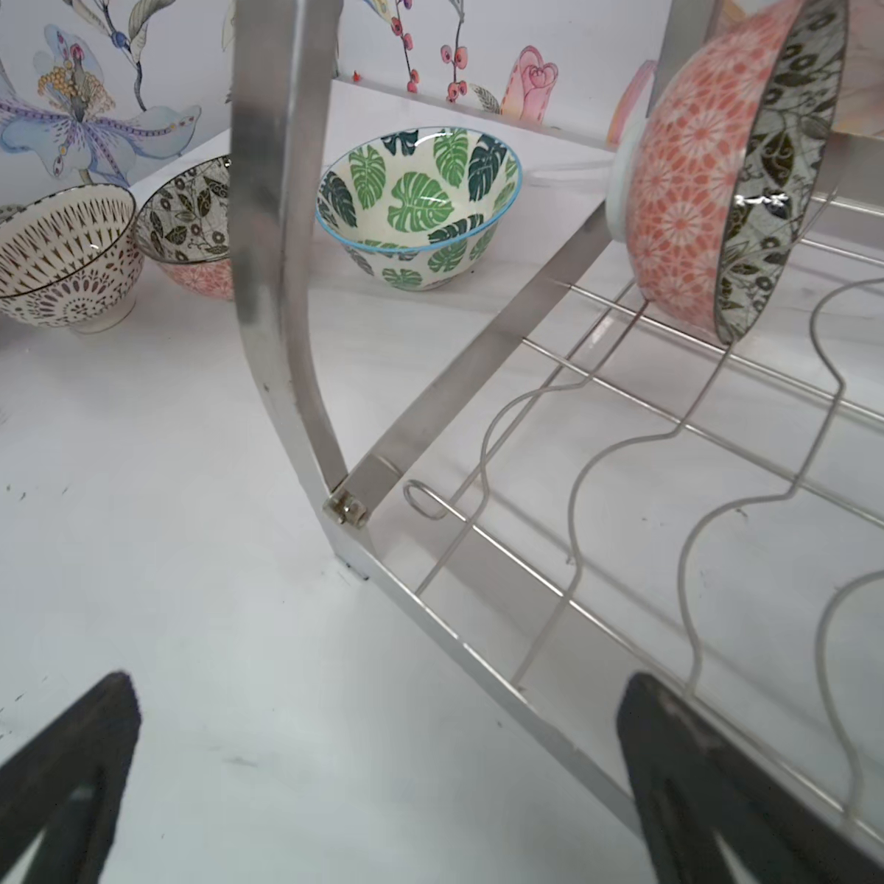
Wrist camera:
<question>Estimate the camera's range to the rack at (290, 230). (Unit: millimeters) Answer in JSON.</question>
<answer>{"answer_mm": 104}</answer>
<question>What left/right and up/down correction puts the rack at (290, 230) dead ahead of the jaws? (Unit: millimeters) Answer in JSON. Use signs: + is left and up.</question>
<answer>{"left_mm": 19, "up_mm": 75}</answer>
